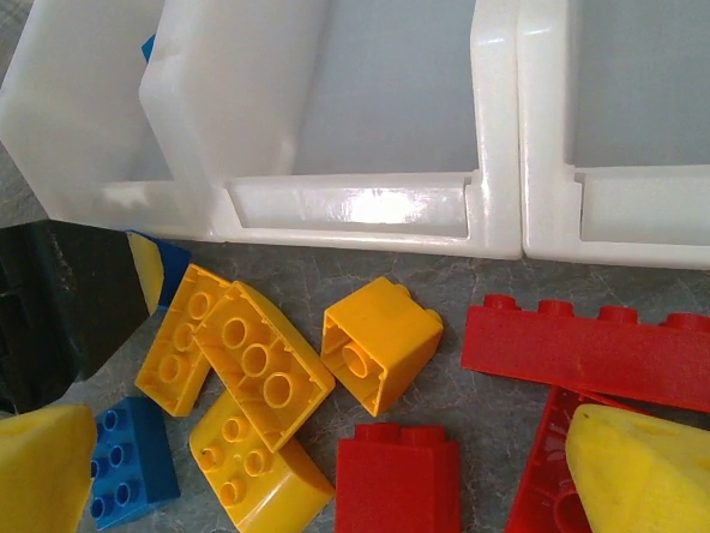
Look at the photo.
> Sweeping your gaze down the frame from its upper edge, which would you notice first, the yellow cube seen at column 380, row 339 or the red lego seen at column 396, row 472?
the yellow cube
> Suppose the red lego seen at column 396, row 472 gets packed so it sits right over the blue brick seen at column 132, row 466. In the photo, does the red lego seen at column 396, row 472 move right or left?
left
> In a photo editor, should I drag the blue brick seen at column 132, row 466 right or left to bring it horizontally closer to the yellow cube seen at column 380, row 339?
right
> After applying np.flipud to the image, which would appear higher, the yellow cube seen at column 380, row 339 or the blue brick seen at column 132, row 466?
the blue brick
